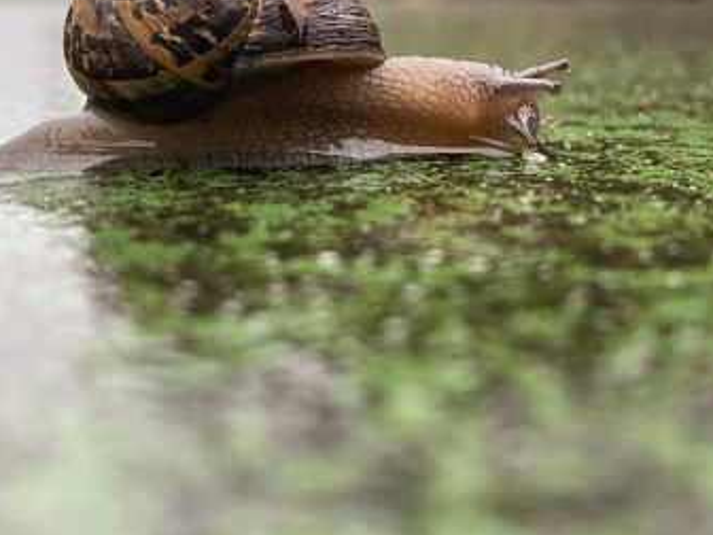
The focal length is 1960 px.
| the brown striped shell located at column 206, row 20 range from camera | 7.6 inches |
